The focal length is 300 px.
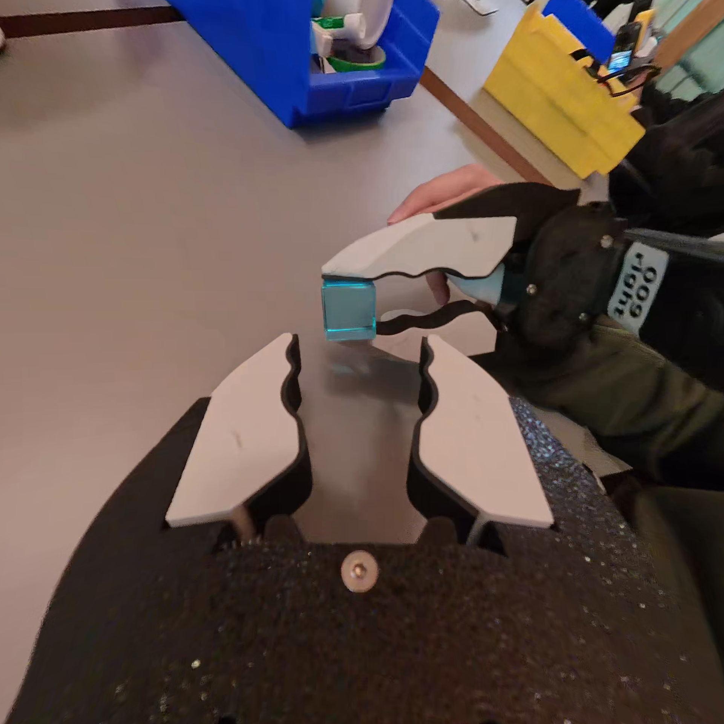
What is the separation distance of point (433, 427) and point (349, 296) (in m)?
0.081

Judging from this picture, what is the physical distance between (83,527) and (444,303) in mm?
238

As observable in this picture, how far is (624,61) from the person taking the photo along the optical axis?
551 mm

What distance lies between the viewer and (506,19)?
894 millimetres

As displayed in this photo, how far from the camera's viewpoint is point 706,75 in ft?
12.175

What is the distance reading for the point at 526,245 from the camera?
0.155m

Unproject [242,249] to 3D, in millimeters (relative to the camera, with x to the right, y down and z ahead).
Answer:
(-92, -87, 234)

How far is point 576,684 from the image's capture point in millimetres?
38

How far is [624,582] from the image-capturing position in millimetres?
51

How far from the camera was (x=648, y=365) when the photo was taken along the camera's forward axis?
0.274 metres

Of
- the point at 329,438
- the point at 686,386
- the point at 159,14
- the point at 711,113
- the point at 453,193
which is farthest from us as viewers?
the point at 711,113

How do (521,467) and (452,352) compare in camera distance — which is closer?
(521,467)

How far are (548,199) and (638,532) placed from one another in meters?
0.292

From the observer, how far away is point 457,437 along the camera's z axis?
7.7 cm

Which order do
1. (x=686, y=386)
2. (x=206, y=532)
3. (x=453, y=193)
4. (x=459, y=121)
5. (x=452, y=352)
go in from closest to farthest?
(x=206, y=532) < (x=452, y=352) < (x=453, y=193) < (x=686, y=386) < (x=459, y=121)

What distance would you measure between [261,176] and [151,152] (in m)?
0.082

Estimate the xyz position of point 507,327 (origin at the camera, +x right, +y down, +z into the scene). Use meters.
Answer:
(0.083, -0.020, 0.174)

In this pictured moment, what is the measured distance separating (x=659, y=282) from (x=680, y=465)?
0.286 meters

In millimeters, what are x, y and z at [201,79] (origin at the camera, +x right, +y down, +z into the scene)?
(-151, -267, 287)

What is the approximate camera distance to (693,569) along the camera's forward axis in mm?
234

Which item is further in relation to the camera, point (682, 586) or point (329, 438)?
point (682, 586)

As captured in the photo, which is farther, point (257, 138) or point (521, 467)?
point (257, 138)

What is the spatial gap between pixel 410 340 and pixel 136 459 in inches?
6.12
